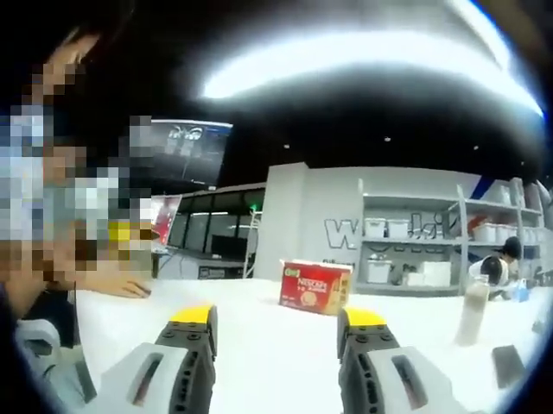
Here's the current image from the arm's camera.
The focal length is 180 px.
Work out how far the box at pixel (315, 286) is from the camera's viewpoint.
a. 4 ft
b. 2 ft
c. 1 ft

b. 2 ft

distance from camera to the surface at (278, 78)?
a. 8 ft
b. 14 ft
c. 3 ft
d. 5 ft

d. 5 ft

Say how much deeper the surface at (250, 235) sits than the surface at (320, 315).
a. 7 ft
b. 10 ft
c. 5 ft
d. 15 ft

a. 7 ft

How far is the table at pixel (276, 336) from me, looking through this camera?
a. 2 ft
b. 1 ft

b. 1 ft

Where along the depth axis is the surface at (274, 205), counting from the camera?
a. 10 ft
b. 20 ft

a. 10 ft

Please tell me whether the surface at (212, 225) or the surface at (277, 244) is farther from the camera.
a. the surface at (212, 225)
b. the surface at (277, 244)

a. the surface at (212, 225)

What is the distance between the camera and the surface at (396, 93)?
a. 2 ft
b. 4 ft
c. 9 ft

b. 4 ft

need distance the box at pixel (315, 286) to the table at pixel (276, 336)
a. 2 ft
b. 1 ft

b. 1 ft

